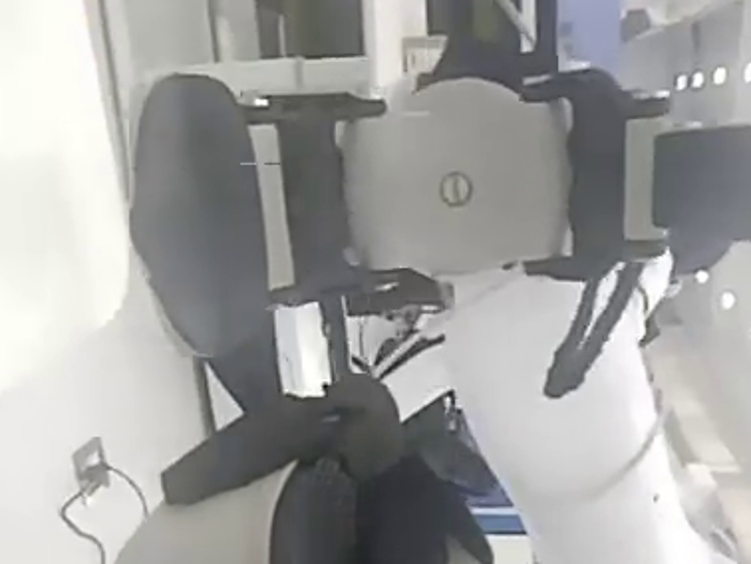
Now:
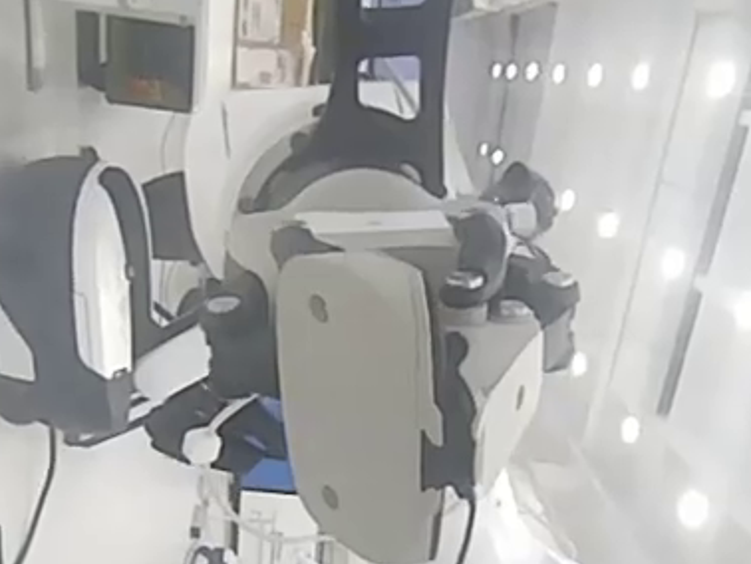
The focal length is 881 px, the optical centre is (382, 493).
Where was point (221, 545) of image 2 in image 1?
out of view
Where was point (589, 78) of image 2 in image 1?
out of view
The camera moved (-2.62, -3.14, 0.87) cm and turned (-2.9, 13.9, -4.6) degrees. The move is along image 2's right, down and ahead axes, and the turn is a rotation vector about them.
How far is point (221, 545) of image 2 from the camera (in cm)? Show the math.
Same point in image 1: out of view, so can't triangulate
Estimated depth ~ 575.3 cm
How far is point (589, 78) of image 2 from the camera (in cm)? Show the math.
Same point in image 1: out of view, so can't triangulate
Estimated depth ~ 689.4 cm
